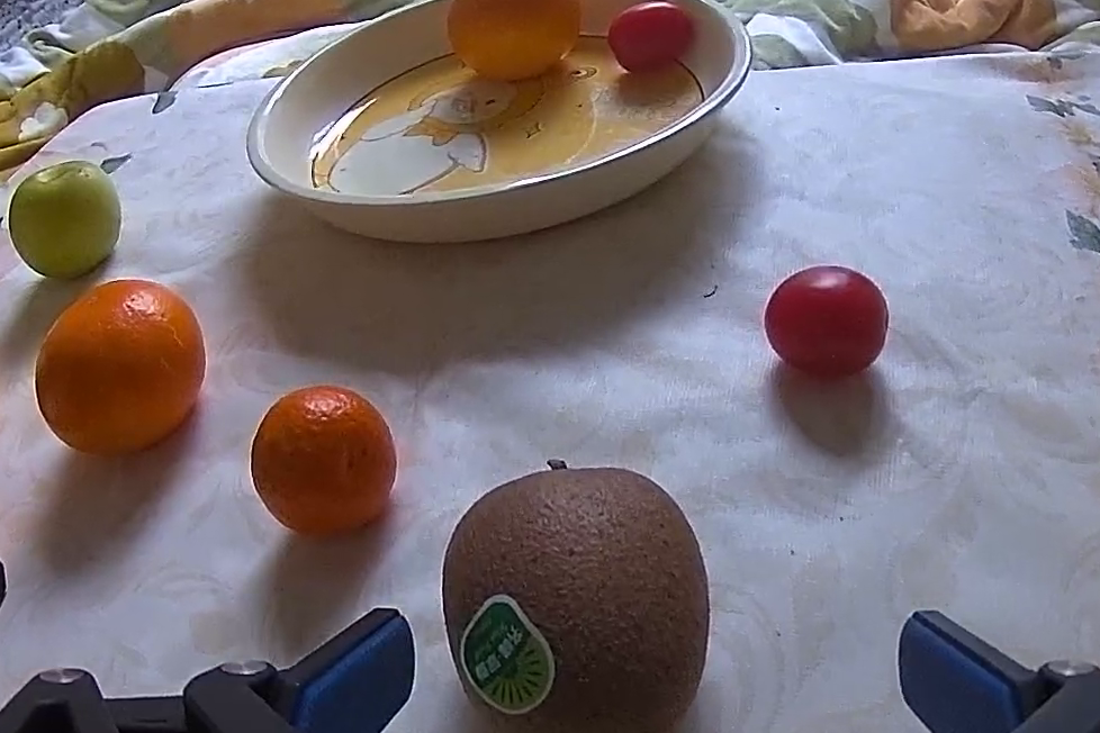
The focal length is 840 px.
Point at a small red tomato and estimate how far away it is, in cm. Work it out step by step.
Pixel: (822, 316)
Endpoints: (764, 322), (887, 322)
Size in pixels = 887 − 764 = 123 px
Real size ≈ 3.3 cm
Depth = focal length × real size / size in pixels = 840 × 3.3 / 123 = 22.5 cm
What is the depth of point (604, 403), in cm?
22.7
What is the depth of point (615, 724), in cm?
13.9
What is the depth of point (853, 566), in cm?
18.8
